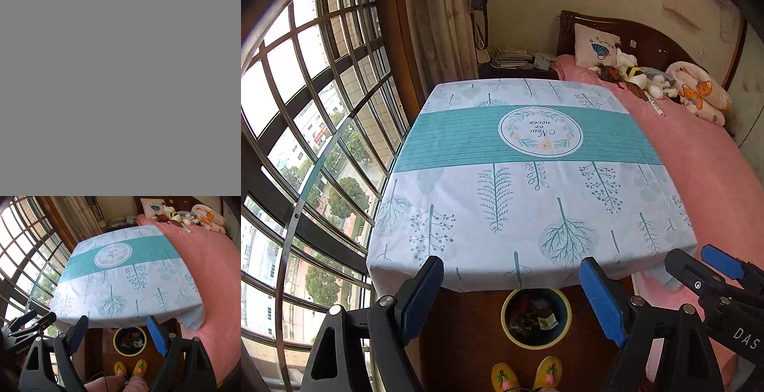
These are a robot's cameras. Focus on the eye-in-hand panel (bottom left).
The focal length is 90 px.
Looking at the surface at (54, 262) and the surface at (87, 252), the camera sits closer to the surface at (87, 252).
Looking at the slippers seen at (139, 368) and the surface at (120, 287), the camera sits closer to the surface at (120, 287).
Looking at the surface at (172, 311) and the surface at (182, 336), the camera sits closer to the surface at (172, 311).
Looking at the surface at (158, 335) and the surface at (123, 226), the camera sits closer to the surface at (158, 335).
Measured point to point, the surface at (172, 311) and the slippers seen at (139, 368) are 69.2 centimeters apart.
The estimated distance from the surface at (182, 336) to the surface at (87, 252) is 84.1 centimeters.
The actual distance between the surface at (123, 226) and the surface at (158, 335) is close to 139.8 centimeters.
